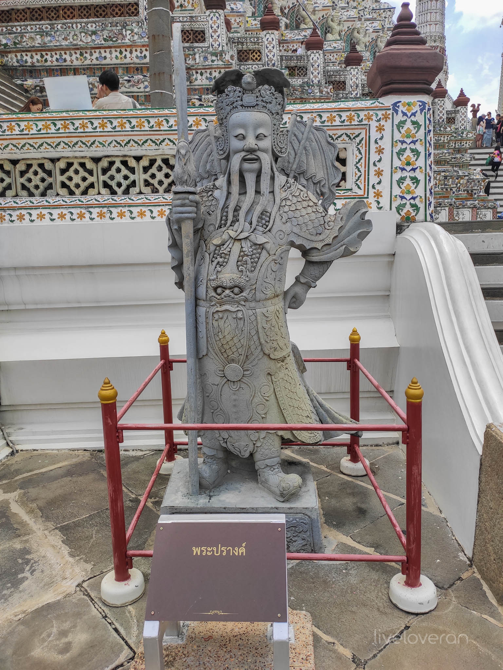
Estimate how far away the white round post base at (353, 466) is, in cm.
337.3
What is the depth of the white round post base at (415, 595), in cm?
220.1
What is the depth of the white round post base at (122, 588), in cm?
231.2
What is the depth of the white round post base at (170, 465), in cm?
349.4
